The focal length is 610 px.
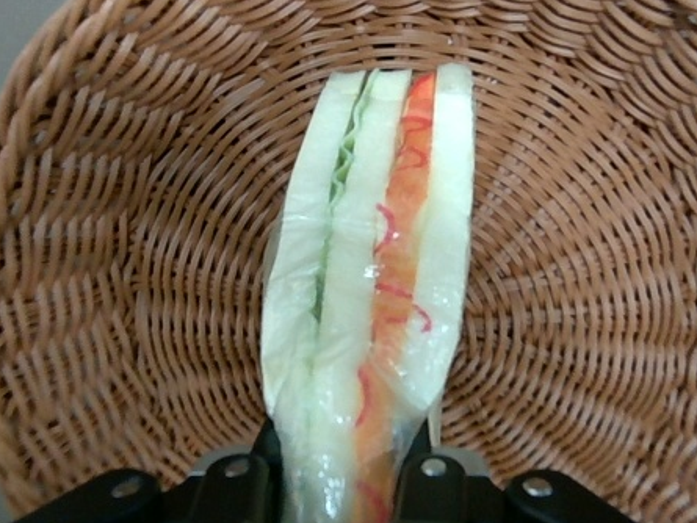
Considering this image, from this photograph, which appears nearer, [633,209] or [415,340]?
[415,340]

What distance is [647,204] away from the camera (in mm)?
210

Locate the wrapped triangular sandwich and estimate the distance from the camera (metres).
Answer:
(373, 329), 0.143 metres

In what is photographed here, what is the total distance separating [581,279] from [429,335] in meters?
0.102

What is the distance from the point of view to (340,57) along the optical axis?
8.44 inches

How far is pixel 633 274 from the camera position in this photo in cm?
21.5

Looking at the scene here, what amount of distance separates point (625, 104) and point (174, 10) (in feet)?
0.497

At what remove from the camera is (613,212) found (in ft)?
0.697

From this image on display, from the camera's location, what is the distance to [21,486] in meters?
0.219

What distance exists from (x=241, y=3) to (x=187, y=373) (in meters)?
0.141

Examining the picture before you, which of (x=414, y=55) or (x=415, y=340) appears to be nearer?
(x=415, y=340)

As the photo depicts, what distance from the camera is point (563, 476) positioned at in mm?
110

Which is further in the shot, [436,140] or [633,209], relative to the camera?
[633,209]

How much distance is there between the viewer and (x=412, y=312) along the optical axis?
14.5cm

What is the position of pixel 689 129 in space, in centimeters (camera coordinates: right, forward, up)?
(11.2, 18.9, 4.3)

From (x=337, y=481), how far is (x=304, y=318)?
3.7 centimetres

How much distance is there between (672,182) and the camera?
0.689 feet

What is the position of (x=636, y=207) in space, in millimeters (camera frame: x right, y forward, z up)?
(104, 211, 19)
